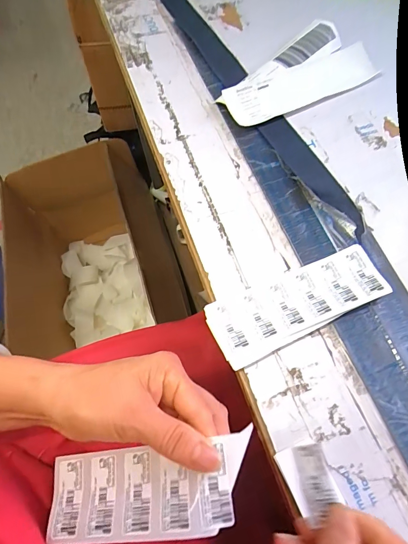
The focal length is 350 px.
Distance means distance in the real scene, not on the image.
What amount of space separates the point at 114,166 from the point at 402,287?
0.81 meters

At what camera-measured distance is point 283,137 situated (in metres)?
0.41

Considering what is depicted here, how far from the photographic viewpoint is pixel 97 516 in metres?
0.22

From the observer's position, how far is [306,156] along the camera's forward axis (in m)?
0.39

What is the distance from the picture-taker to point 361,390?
0.29m

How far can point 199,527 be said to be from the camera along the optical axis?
204mm

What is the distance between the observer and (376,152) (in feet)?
1.30

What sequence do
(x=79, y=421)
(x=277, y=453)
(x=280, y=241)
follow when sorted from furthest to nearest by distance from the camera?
1. (x=280, y=241)
2. (x=277, y=453)
3. (x=79, y=421)

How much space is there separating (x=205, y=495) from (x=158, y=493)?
0.101 ft

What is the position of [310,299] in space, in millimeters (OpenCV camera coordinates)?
(93, 24, 309)

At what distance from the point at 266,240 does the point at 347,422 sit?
0.17 meters

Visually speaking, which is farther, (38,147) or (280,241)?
(38,147)

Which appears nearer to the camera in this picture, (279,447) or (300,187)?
(279,447)

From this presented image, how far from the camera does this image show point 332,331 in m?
0.31

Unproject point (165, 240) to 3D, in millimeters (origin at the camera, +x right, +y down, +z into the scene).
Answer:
(-105, -86, 966)

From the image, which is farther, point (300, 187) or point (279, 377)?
point (300, 187)

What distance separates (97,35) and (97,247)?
61.6 centimetres

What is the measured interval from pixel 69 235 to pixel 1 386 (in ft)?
3.30

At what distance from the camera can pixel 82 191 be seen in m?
1.02

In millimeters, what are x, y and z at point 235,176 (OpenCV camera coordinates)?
(35, -105, 391)

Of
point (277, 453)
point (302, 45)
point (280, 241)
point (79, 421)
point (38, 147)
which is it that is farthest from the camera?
point (38, 147)

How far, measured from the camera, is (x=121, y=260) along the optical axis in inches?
45.49

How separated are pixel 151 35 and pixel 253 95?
0.21 metres
